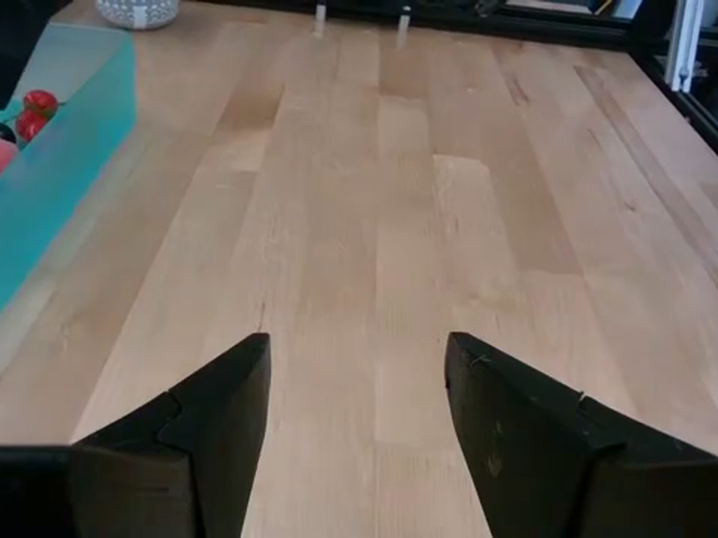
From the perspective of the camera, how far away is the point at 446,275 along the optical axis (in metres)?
0.322

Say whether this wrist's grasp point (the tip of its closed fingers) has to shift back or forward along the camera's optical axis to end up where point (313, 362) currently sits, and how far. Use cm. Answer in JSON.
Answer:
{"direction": "forward", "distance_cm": 14.9}

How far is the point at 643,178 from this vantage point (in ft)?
1.458

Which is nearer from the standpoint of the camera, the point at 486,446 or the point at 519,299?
the point at 486,446

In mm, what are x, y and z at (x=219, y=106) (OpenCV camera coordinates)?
(-128, -149, 435)

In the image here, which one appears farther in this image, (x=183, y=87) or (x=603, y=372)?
(x=183, y=87)

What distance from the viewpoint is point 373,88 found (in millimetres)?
500

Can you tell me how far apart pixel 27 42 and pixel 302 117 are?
0.736 feet

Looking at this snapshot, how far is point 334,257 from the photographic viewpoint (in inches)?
12.53

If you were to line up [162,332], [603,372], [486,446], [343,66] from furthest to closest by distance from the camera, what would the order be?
[343,66], [603,372], [162,332], [486,446]

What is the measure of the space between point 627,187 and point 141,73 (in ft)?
1.509

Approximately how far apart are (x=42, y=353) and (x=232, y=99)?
0.298 metres

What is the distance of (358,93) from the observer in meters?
0.488

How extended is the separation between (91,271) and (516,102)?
0.440 meters

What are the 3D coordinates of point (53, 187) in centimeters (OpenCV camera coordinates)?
(-18.9, -5.1, 28.3)

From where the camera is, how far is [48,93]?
0.366 m

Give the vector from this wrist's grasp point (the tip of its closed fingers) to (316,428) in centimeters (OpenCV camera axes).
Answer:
(-2.1, 5.7, 12.3)

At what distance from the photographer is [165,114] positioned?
414mm

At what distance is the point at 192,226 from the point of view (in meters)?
0.320

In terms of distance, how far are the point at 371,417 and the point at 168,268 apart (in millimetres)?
153

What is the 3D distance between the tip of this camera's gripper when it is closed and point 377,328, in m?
0.174

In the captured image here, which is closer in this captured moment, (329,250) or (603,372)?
(603,372)

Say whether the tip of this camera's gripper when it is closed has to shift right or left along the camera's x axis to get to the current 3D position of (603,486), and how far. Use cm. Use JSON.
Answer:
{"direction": "right", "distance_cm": 2.7}

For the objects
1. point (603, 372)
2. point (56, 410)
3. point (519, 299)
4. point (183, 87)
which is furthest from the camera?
point (183, 87)

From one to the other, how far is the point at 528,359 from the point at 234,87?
0.366 metres

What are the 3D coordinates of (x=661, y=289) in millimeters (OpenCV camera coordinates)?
(204, 14, 344)

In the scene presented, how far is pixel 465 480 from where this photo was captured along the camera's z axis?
8.93 inches
